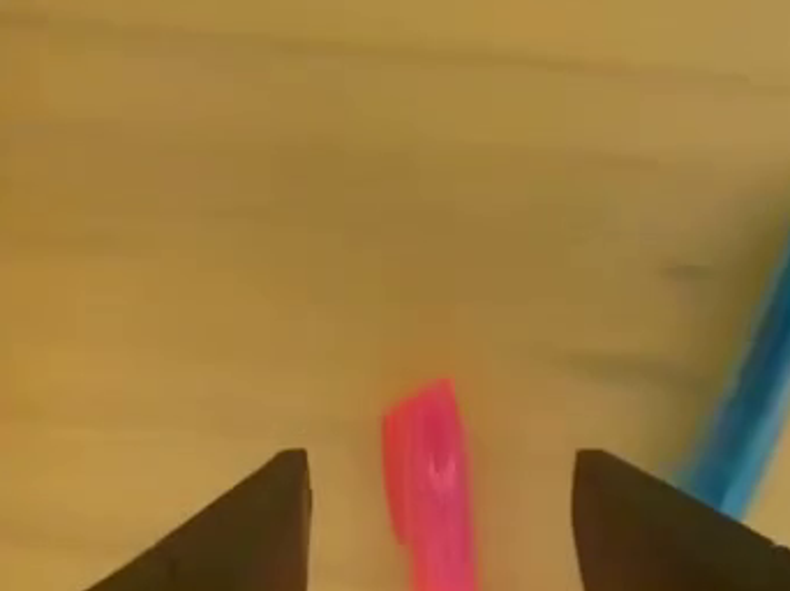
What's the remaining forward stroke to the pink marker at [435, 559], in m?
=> About 0.024 m along the axis.
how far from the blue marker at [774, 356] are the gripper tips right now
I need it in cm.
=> approx 6.3 cm
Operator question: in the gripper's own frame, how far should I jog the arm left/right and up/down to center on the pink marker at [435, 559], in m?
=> The gripper should go 0.001 m to the right and 0.031 m down.
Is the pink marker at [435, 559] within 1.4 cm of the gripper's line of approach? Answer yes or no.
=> No.
